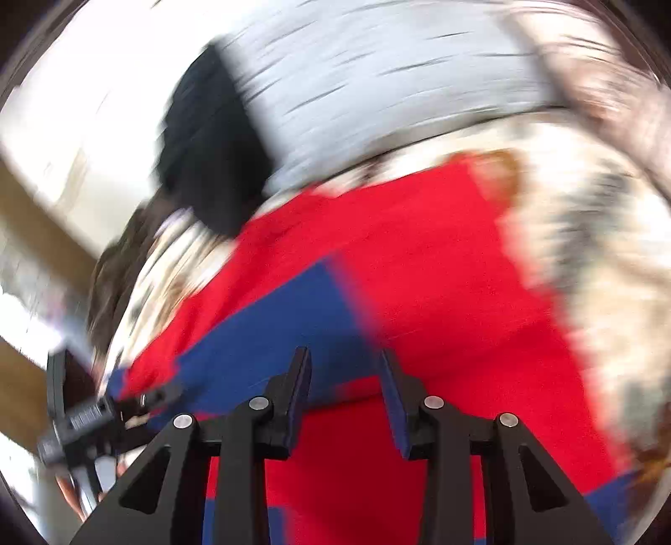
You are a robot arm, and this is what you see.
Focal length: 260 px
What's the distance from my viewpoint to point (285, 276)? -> 24.6 centimeters
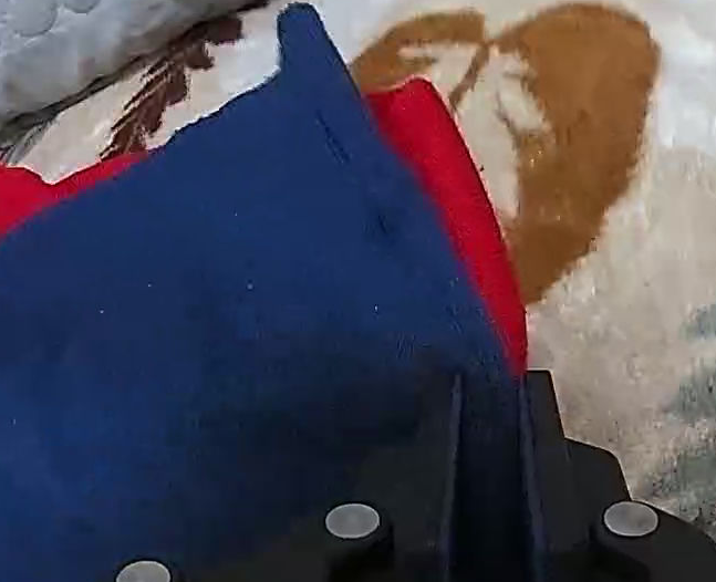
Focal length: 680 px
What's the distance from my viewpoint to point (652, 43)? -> 16.5 centimeters
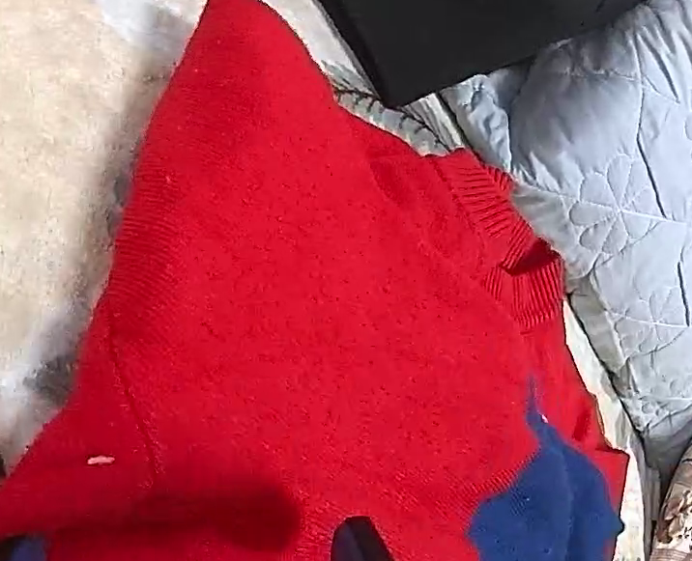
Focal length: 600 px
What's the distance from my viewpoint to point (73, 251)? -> 13.6 centimeters
